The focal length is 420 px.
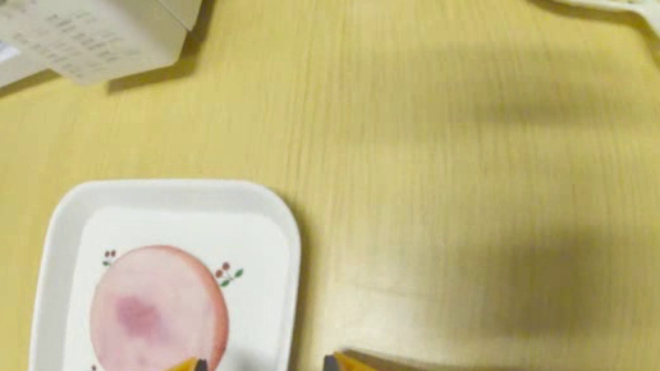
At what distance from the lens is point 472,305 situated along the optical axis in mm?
156

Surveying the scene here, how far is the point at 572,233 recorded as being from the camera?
156 millimetres

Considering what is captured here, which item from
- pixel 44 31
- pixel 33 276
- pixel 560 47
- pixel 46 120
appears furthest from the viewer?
pixel 46 120

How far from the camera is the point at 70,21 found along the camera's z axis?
6.17 inches

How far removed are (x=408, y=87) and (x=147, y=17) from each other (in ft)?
0.45

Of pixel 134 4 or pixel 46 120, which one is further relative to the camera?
pixel 46 120

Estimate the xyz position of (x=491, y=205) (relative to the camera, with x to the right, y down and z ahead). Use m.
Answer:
(0.071, 0.009, 0.168)

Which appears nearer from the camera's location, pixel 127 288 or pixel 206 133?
pixel 127 288

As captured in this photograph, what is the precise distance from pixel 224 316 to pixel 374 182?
0.10 meters

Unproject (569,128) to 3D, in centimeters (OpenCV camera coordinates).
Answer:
(11.5, -3.1, 16.9)

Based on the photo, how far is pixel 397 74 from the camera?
198 millimetres

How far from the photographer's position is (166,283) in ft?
0.58

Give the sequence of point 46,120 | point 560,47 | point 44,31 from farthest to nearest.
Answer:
point 46,120, point 560,47, point 44,31

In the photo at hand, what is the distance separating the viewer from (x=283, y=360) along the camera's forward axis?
0.490ft

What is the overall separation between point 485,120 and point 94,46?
202 mm

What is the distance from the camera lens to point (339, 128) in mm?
196

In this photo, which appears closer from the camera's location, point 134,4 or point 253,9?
point 134,4

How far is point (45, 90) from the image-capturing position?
0.27 meters

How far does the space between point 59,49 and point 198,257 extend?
0.15m

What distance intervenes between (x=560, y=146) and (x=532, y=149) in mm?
15

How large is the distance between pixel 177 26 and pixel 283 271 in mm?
158

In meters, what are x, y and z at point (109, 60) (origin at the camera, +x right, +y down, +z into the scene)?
(-0.120, -0.082, 0.197)

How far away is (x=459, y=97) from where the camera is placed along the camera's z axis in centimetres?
18.7
